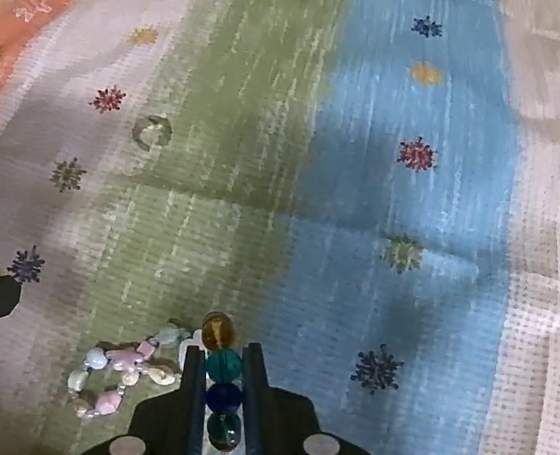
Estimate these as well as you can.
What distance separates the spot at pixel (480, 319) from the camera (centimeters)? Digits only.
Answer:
20.7
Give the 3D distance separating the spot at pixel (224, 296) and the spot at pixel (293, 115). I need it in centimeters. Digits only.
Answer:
11.2
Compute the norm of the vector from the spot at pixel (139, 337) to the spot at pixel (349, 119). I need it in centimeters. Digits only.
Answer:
16.6
